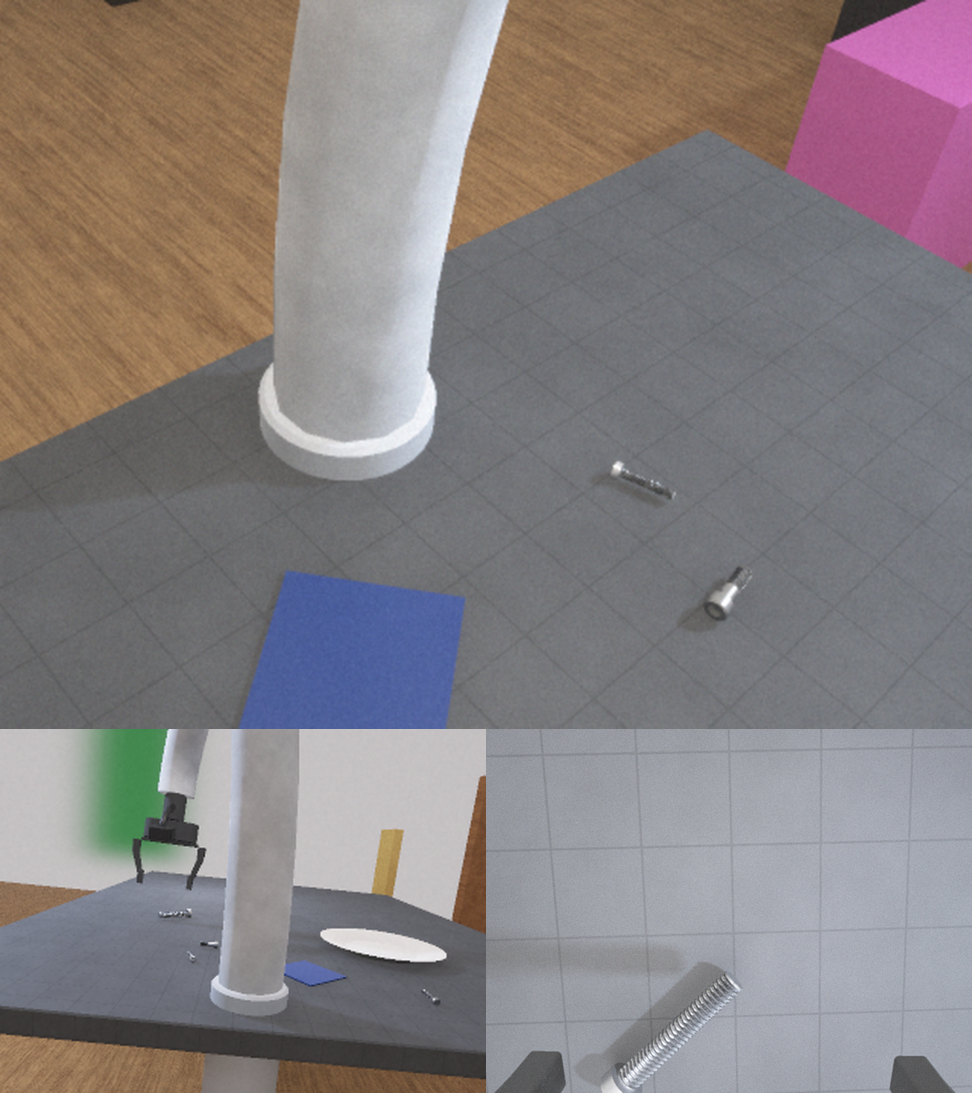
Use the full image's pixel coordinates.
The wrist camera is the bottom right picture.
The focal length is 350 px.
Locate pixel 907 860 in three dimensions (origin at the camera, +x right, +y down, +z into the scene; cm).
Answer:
(8.3, -2.3, 16.4)

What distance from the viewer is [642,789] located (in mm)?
158

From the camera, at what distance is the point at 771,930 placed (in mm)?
167

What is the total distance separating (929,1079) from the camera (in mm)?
89

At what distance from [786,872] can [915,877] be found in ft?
0.20

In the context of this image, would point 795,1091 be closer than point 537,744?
No

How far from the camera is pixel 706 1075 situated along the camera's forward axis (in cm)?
17.5

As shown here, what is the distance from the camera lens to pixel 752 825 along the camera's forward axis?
16.1cm

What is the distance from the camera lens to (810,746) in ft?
0.52

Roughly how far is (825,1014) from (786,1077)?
38 millimetres

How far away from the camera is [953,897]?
0.546 ft

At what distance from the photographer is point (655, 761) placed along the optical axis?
15.6cm

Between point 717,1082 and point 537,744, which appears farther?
point 717,1082

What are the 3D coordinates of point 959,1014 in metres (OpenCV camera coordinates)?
(0.113, 0.051, 0.174)

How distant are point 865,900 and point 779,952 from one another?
4.7 centimetres

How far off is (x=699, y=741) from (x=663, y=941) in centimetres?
9.1
